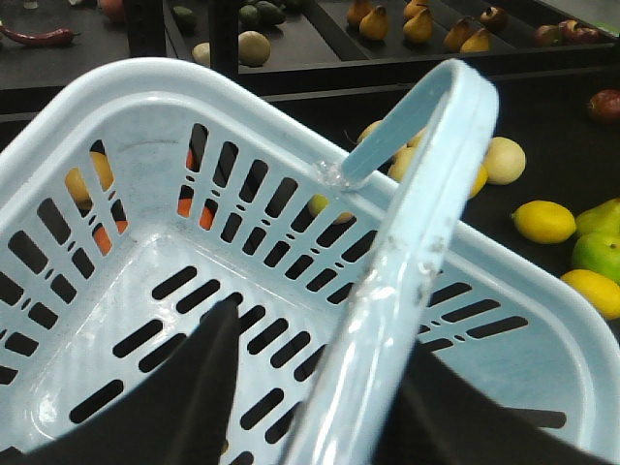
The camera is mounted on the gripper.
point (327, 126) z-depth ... 940 millimetres.
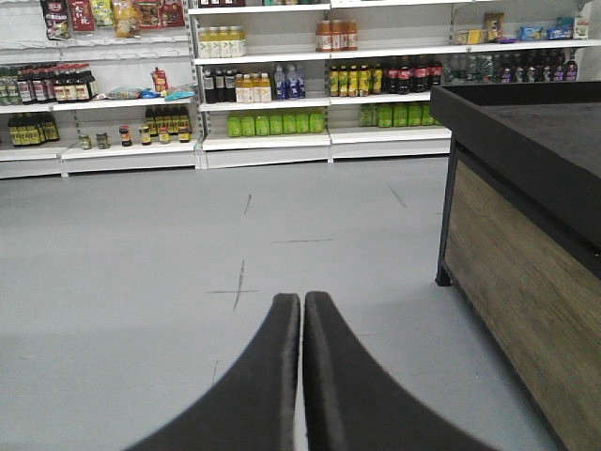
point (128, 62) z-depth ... 3314 millimetres.
